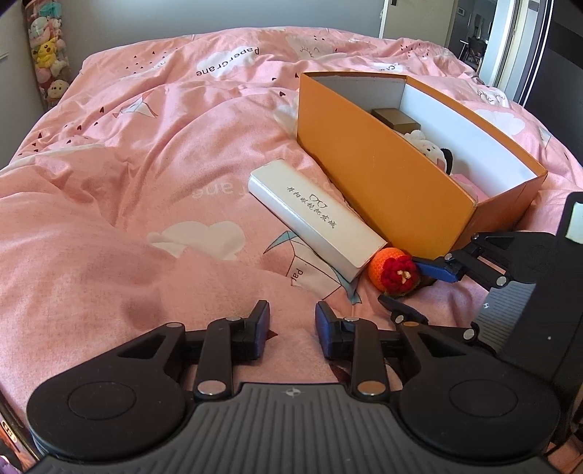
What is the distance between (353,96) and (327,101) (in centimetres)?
13.1

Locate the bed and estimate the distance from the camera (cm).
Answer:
(128, 219), 27.0 cm

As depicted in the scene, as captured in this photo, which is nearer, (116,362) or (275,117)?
(116,362)

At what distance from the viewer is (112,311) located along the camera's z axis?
0.309 feet

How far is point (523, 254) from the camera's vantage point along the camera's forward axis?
0.12m

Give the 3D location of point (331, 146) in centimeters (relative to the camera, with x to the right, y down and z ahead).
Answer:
(4.9, -12.0, 32.2)

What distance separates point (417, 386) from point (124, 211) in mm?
323

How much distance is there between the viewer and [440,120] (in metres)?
0.36

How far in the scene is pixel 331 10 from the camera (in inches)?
56.47

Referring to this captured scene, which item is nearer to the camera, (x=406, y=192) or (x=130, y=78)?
(x=406, y=192)

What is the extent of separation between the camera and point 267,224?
0.881 ft

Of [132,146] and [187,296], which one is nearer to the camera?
[187,296]

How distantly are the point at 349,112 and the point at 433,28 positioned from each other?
7.989 feet

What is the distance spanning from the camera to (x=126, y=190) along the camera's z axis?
289 mm

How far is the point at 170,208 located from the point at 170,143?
0.11 m

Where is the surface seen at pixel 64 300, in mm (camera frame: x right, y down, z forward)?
(-95, 24, 82)

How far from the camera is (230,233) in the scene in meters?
0.25

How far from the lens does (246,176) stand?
0.31 meters
